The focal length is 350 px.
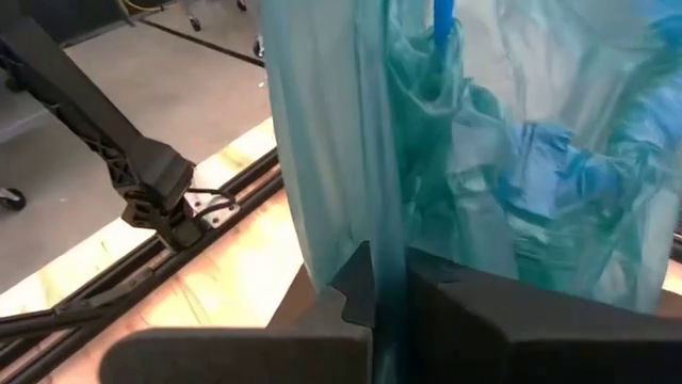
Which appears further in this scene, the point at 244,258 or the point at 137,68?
the point at 137,68

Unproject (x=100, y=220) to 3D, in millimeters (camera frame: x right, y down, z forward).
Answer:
(-1199, 130, 1696)

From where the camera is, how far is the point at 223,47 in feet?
9.977

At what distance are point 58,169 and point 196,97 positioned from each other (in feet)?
3.115

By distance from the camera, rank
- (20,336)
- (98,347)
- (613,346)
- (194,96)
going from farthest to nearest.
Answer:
(194,96)
(98,347)
(20,336)
(613,346)

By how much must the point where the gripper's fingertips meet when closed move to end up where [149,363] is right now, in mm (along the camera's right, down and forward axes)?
(-31, -1, -73)

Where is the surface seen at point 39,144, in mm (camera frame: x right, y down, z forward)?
(-2007, -328, 2265)

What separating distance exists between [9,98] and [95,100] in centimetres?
239.7

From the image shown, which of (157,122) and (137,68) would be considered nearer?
(157,122)

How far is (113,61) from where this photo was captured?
315.8 centimetres

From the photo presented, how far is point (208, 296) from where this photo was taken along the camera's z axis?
0.462 meters

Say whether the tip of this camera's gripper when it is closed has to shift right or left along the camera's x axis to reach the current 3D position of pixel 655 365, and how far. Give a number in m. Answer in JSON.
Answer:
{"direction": "right", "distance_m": 0.020}

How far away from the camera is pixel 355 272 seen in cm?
8.1

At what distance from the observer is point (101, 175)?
194.3 centimetres

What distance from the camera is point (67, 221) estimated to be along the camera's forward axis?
5.658 feet

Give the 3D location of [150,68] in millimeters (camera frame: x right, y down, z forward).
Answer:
(-1633, -1067, 2916)

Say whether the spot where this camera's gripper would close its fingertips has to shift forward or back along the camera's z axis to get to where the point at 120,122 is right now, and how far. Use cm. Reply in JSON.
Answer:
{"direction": "forward", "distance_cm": 26.7}

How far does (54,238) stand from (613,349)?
2.164 m

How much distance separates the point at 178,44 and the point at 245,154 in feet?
10.474

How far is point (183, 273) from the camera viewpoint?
1.615 feet

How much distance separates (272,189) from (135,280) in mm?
234

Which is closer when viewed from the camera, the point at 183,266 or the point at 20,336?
the point at 20,336

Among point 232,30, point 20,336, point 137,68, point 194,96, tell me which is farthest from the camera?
point 232,30

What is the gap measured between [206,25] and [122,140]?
369.4 centimetres

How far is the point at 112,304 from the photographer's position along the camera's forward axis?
1.460 ft

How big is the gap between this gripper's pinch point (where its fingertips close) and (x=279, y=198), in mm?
471

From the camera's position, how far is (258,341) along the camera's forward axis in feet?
0.115
